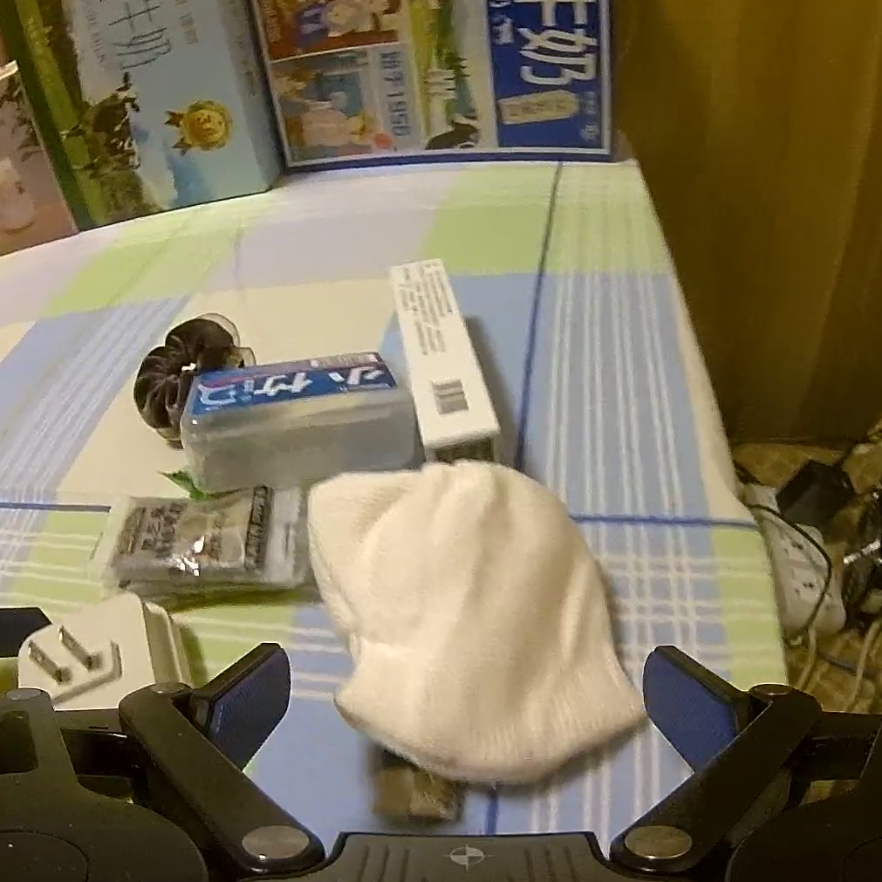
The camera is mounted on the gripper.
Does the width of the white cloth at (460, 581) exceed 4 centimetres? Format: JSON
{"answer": true}
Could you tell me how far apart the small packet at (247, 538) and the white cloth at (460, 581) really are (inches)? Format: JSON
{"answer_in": 3.7}
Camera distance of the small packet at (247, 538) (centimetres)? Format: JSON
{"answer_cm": 22.8}
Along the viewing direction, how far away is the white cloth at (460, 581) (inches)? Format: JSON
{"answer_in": 6.8}
